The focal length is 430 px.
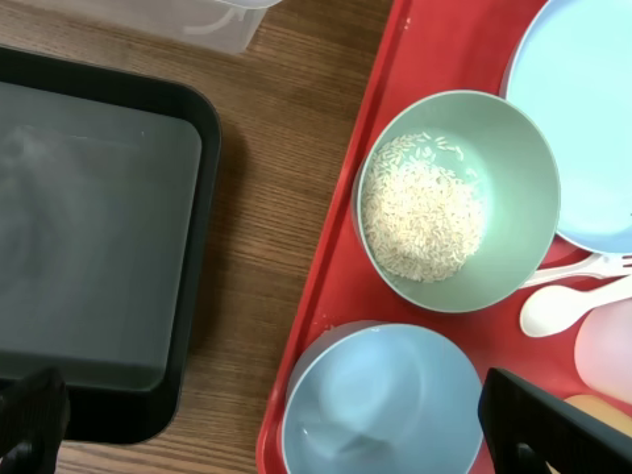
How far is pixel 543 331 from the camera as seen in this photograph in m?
0.306

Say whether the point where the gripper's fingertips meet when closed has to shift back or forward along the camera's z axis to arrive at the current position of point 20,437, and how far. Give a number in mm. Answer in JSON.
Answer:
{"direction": "back", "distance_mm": 21}

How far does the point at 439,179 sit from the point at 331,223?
0.077 m

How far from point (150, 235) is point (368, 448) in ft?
0.646

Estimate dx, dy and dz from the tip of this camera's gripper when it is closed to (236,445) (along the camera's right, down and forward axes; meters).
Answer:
(-0.042, 0.100, 0.176)

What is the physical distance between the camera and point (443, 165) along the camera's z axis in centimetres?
27.9

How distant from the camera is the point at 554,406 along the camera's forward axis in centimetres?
7.7

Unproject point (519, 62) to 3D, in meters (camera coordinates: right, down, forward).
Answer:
(0.131, -0.113, 0.287)

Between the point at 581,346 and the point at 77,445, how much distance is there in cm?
34.4

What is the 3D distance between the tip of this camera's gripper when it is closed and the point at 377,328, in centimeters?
14.4

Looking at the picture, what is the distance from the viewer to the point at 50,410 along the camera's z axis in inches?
3.29

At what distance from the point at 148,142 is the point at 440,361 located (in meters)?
0.217

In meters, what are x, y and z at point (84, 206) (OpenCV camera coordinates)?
(-0.131, -0.018, 0.232)

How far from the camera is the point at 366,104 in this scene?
0.254 meters

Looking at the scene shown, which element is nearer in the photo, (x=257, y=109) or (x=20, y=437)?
(x=20, y=437)

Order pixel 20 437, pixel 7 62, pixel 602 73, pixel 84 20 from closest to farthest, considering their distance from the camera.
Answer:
1. pixel 20 437
2. pixel 7 62
3. pixel 84 20
4. pixel 602 73

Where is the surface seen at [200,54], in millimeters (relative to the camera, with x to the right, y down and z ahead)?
(-67, -106, 242)

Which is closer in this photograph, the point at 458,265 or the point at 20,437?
the point at 20,437

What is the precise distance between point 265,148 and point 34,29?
0.142m

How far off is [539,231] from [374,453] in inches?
6.85

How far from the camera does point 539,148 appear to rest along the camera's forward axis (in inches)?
9.78

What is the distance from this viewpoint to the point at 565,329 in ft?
1.051

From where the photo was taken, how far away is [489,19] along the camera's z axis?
0.927 feet

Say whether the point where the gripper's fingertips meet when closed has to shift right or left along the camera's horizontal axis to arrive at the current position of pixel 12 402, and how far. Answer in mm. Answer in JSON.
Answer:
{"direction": "left", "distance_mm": 45}

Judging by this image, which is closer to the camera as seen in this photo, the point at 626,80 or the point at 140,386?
the point at 140,386

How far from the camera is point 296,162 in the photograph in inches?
10.33

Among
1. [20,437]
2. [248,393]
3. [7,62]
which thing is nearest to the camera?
[20,437]
